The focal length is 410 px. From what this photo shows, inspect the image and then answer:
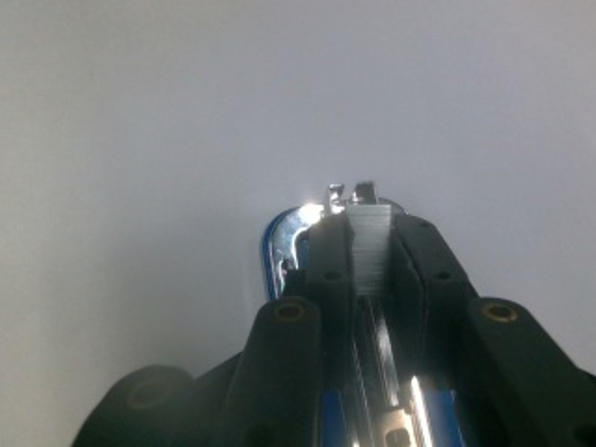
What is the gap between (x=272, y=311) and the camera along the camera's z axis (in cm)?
7.1

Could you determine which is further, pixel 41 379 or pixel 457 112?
pixel 457 112

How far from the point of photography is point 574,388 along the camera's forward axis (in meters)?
0.049

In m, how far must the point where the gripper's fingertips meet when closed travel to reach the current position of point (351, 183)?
0.059

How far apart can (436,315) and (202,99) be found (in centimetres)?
14.0

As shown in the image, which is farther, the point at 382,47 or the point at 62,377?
the point at 382,47

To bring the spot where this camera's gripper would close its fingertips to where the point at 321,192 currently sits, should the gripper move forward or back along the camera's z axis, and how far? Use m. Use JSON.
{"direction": "forward", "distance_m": 0.051}

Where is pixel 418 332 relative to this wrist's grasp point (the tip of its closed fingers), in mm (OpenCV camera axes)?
(5, 13, -35)

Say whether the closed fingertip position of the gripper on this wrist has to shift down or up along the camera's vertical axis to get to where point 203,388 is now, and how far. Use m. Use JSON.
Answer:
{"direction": "down", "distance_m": 0.016}

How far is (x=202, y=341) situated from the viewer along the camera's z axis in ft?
0.468

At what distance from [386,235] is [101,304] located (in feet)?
0.347

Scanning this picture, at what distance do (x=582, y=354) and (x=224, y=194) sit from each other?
15.0 cm

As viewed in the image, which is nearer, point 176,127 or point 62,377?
point 62,377

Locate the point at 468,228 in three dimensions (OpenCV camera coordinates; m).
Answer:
(0.069, 0.002, 0.159)

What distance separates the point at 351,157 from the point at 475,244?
6.2 cm

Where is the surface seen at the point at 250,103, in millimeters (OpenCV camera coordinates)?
(-20, -52, 176)

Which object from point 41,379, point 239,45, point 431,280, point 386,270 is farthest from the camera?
point 239,45

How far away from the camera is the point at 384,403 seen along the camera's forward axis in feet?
0.302

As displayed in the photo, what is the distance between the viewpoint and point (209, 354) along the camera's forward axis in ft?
0.463

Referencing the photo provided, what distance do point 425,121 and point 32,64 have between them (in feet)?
0.554

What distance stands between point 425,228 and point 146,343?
0.103 m

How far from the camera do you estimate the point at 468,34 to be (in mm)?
193

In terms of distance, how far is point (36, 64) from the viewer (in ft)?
0.586

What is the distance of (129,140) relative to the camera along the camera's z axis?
0.168 metres

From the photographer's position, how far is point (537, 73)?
0.186m

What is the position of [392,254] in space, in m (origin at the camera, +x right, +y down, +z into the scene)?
(0.022, 0.007, 0.094)

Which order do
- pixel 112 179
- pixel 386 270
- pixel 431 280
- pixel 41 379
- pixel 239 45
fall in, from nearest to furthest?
pixel 431 280 → pixel 386 270 → pixel 41 379 → pixel 112 179 → pixel 239 45
